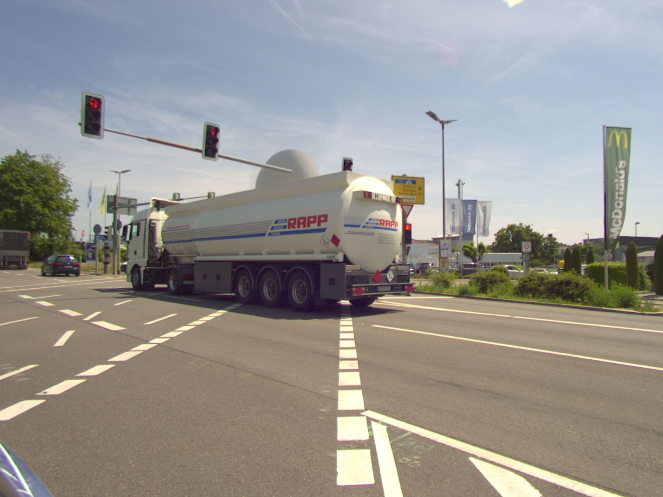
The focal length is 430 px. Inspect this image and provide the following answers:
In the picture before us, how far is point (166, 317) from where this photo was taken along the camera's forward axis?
11.8 m

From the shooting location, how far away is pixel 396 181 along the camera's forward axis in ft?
34.4

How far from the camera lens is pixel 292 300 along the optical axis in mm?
11460

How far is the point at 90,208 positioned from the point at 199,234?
5454cm

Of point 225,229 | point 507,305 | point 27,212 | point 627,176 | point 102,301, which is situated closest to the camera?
point 225,229

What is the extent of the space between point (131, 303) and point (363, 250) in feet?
31.6

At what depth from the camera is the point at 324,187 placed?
36.2 feet

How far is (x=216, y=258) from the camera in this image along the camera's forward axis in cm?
1461

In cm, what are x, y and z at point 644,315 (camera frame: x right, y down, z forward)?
(871, 180, 1160)

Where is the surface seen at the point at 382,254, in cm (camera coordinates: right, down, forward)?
(118, 14, 985)

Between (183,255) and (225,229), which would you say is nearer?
(225,229)

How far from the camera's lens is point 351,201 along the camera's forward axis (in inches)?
398

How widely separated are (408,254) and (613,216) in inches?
757

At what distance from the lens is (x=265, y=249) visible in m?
12.4

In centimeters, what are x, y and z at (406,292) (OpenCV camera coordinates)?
(174, 101, 1004)

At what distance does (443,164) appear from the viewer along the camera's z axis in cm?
2193

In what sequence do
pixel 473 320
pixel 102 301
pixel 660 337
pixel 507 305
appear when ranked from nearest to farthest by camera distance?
pixel 660 337, pixel 473 320, pixel 507 305, pixel 102 301

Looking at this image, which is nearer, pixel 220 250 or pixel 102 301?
pixel 220 250

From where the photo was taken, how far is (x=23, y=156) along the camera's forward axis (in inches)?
2936

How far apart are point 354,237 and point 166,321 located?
4948mm

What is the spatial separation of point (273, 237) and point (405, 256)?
378 cm

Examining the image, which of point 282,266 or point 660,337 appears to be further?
point 282,266

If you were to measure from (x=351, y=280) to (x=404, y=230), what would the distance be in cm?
176
